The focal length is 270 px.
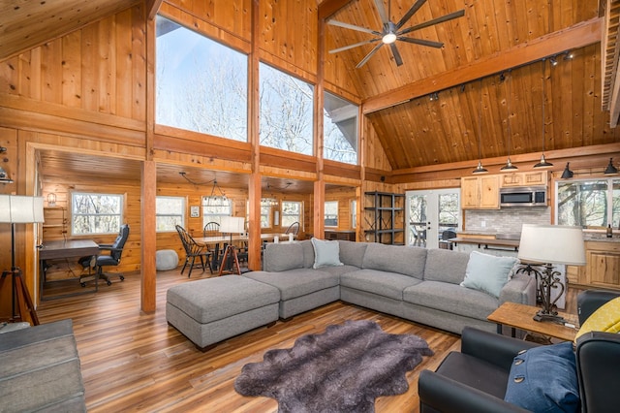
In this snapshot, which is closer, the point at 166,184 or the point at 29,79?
the point at 29,79

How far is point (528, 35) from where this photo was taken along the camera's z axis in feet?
15.9

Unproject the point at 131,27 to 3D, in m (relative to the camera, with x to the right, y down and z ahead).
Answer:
(-2.51, -2.51, 3.83)

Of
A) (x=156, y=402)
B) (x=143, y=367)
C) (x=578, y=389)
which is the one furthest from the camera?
(x=143, y=367)

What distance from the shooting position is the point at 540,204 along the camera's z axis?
6.05 meters

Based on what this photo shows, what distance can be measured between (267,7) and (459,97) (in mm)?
4584

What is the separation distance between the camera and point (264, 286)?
3.41m

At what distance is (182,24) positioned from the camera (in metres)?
4.34

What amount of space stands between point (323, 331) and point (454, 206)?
6.02m

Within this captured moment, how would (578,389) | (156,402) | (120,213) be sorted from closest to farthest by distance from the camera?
(578,389) < (156,402) < (120,213)

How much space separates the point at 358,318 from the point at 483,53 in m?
5.56

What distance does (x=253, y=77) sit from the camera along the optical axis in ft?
16.9

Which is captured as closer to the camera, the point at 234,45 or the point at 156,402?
the point at 156,402

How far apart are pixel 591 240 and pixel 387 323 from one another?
4.62 meters

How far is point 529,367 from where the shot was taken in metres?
1.24

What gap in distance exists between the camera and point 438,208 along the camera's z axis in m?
7.90

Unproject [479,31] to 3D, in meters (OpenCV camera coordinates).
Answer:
(3.20, -3.30, 5.16)

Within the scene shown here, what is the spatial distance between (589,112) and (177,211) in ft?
31.1

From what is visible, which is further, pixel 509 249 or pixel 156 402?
pixel 509 249

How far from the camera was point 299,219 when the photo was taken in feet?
34.6

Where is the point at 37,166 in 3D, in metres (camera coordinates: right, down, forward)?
(-4.02, -0.59, 4.03)

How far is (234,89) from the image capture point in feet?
16.5

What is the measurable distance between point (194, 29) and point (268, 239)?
15.3ft
